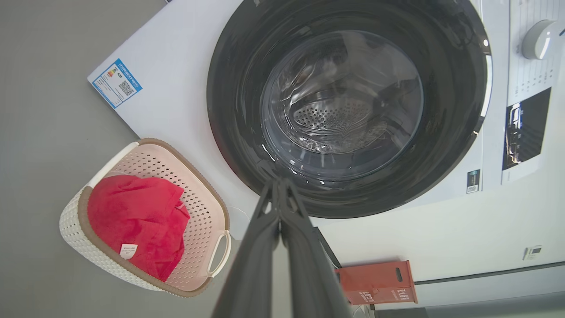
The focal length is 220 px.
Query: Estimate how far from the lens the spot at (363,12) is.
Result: 299 millimeters
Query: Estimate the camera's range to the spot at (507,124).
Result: 366 millimeters
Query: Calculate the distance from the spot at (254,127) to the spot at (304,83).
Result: 131 millimeters
